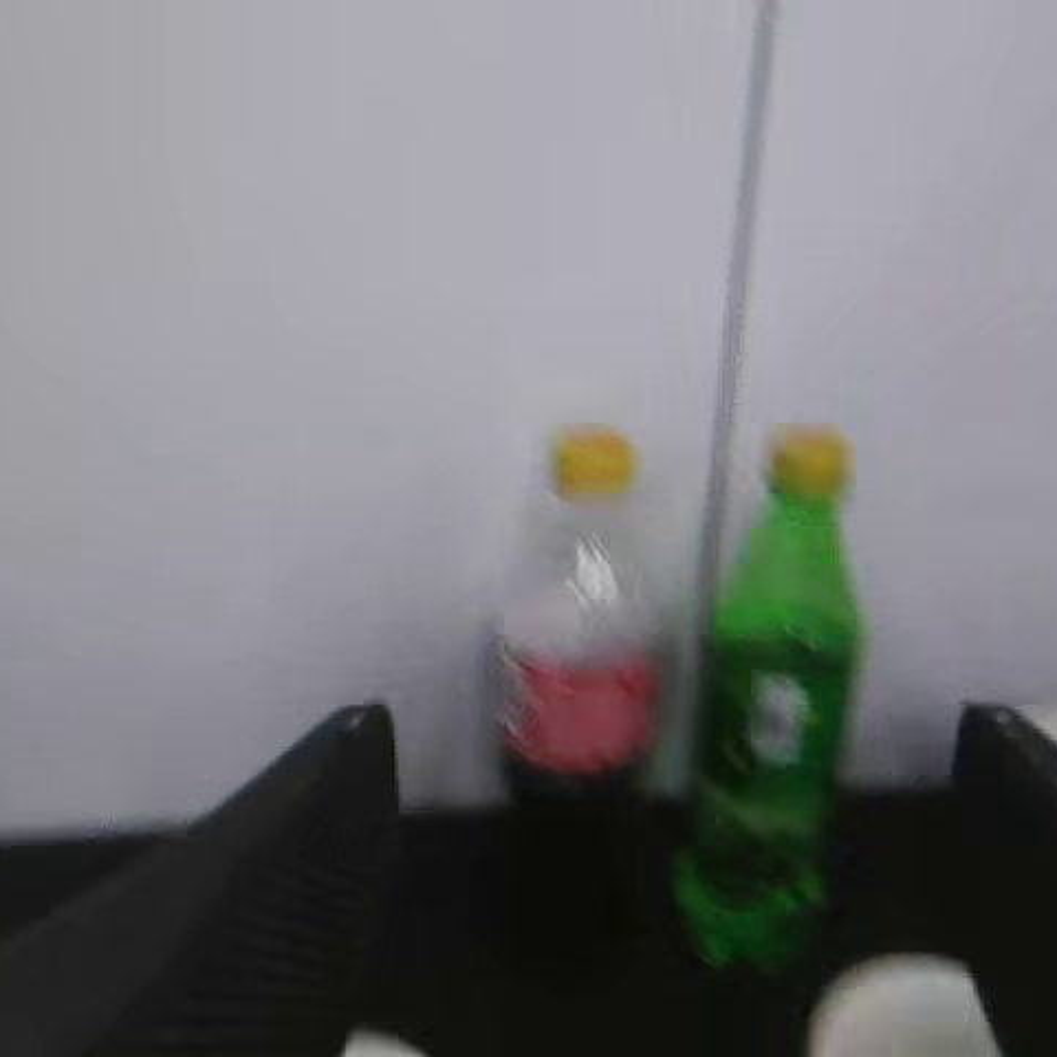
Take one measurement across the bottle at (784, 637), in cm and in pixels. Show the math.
True span: about 24.9 cm
Edges: (738, 964), (815, 428)
Span in the image = sqrt((815 - 738)^2 + (964 - 428)^2) = 542 px
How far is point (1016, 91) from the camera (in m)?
0.48
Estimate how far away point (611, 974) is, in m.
0.49
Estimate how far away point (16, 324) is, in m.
0.46
